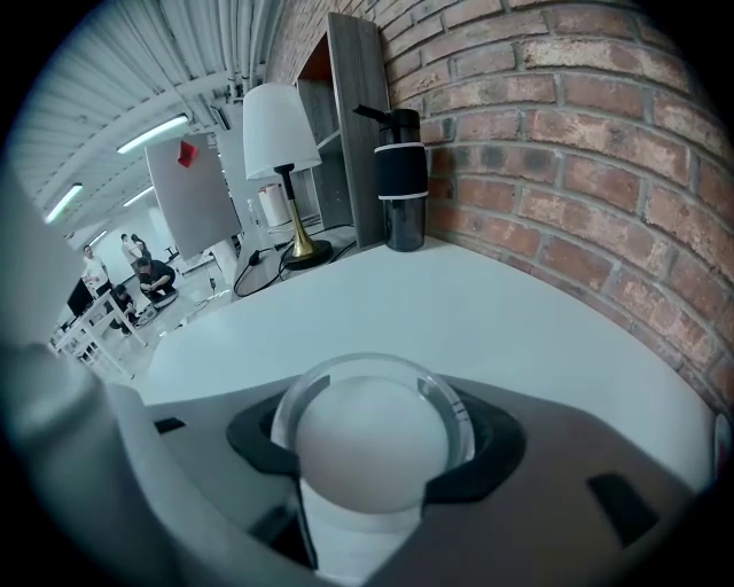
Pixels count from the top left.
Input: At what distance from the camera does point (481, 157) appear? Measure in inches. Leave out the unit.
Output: 8.5
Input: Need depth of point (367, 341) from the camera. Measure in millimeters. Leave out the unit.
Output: 175
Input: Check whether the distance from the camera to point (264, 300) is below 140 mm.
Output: No
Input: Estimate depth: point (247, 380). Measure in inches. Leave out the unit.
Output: 5.7
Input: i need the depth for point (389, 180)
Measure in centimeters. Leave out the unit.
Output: 26.1
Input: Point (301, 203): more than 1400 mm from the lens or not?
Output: No
